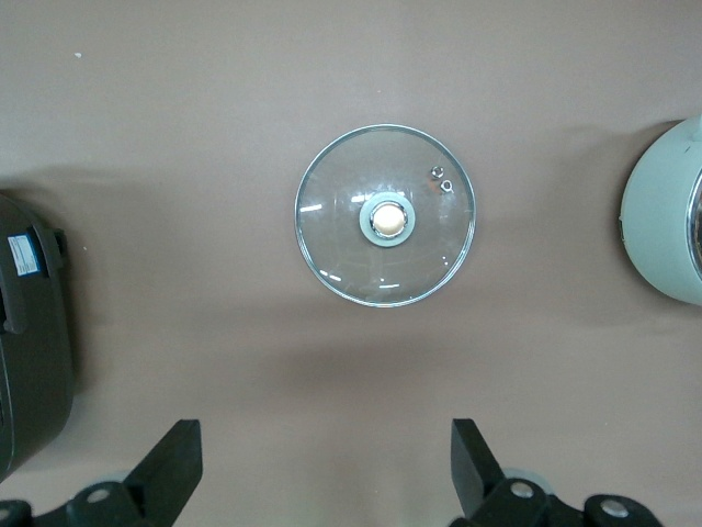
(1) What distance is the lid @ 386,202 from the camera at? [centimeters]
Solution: Roughly 51.5 cm.
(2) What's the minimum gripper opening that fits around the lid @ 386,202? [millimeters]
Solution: Roughly 236 mm.
